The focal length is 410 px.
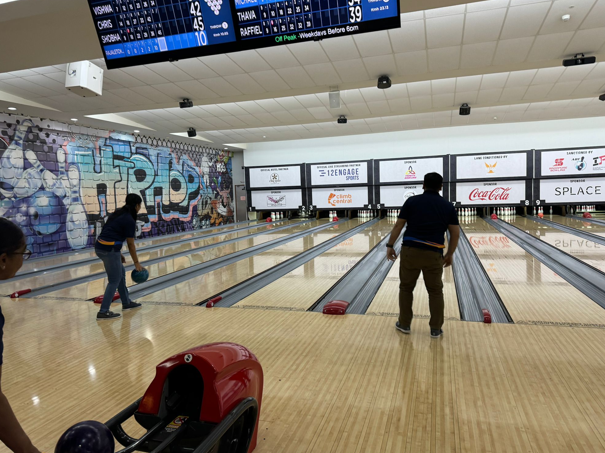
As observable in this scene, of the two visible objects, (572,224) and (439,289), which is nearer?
(439,289)

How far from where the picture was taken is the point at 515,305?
3786 mm

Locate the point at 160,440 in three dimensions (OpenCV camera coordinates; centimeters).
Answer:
(-51, 77, 146)

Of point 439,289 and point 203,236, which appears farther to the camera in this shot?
point 203,236

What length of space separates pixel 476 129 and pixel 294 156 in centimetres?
600

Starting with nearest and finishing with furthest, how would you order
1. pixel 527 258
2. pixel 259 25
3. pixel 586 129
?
pixel 259 25 → pixel 527 258 → pixel 586 129

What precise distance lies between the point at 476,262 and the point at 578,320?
98.5 inches

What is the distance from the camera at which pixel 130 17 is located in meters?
2.91

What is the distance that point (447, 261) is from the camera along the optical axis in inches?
120

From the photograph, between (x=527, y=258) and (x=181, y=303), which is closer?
(x=181, y=303)

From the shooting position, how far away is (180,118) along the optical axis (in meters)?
8.95

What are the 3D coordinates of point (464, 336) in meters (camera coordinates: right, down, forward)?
(1.21, 0.82, 3.07)

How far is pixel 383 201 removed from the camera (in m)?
13.3

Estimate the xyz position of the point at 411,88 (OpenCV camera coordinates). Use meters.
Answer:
(1.93, -2.45, 7.25)

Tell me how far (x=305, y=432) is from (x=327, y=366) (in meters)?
0.71

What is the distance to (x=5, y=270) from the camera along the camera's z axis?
1172 millimetres

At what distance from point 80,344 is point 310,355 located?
1.79 metres

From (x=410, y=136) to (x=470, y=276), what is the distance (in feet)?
29.7

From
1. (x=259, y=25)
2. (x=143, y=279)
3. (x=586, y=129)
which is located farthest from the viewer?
(x=586, y=129)

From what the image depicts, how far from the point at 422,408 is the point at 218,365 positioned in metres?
1.16

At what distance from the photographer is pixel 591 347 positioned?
9.22 ft

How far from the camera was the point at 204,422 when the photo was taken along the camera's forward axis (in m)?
1.46

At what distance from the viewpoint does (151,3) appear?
2.83 m
